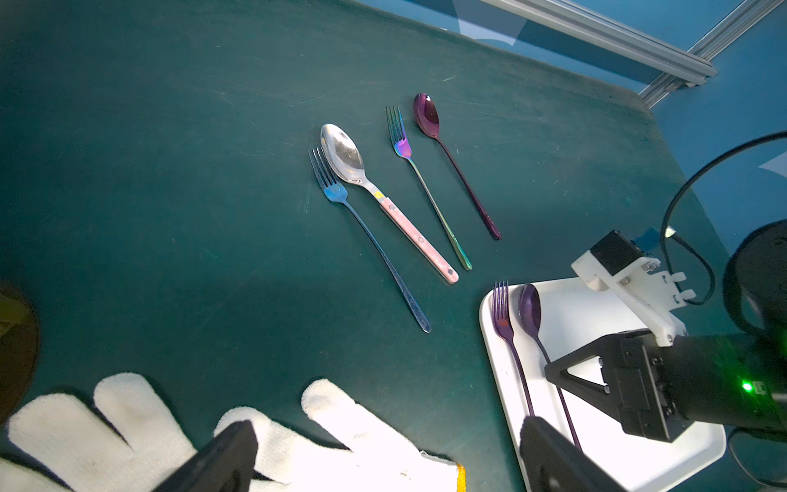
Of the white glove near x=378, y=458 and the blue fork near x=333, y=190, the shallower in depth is the white glove.
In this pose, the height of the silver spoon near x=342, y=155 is 1 inch.
